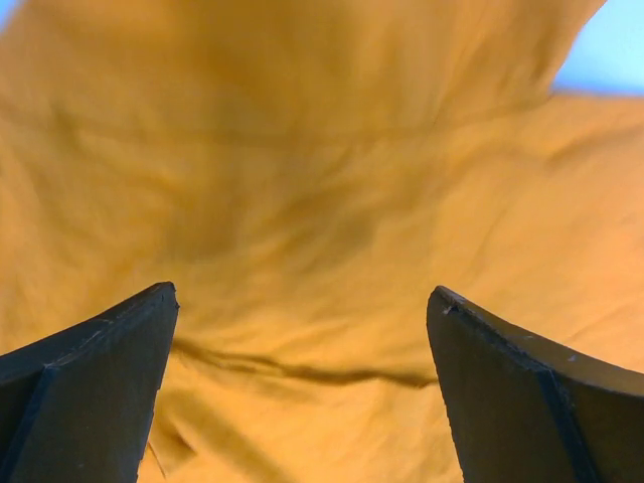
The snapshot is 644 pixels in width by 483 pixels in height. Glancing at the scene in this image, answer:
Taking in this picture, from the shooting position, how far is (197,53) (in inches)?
5.37

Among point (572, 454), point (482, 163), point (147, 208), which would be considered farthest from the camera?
point (482, 163)

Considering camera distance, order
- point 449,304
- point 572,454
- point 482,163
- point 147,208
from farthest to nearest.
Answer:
point 482,163
point 147,208
point 449,304
point 572,454

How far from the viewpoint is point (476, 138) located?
169mm

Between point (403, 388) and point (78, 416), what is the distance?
159 millimetres

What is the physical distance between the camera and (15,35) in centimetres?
12.4

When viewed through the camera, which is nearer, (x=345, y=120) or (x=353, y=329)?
(x=345, y=120)

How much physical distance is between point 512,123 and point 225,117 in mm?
109

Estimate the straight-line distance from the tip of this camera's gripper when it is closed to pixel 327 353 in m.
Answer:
0.06

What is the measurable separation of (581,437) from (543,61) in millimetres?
141

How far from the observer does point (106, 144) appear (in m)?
0.14

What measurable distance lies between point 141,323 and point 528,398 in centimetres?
9.5

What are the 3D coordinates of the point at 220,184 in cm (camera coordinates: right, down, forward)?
(-3.6, -2.0, 15.4)

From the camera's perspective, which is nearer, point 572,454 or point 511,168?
point 572,454

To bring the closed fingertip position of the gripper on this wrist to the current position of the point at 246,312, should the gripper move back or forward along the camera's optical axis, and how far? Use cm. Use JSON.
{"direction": "forward", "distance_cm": 2.8}

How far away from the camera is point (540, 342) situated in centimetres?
9.7

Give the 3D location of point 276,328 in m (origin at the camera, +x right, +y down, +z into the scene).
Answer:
(-0.020, 0.037, 0.183)

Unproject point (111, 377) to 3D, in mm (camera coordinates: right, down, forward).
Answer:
(-49, 32, 98)

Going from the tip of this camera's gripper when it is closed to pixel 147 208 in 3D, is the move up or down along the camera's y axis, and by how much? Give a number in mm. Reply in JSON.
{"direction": "up", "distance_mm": 31}

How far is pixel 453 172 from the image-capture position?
17.3 centimetres

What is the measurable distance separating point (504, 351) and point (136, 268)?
0.13 meters

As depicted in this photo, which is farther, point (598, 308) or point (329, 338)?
point (598, 308)

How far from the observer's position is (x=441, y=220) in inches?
7.10

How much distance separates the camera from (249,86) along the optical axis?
144 millimetres

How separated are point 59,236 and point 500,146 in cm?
16.8

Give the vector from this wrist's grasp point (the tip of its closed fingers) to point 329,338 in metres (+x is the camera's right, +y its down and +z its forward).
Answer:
(0.012, 0.023, 0.042)

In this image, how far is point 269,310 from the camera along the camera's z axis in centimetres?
17.9
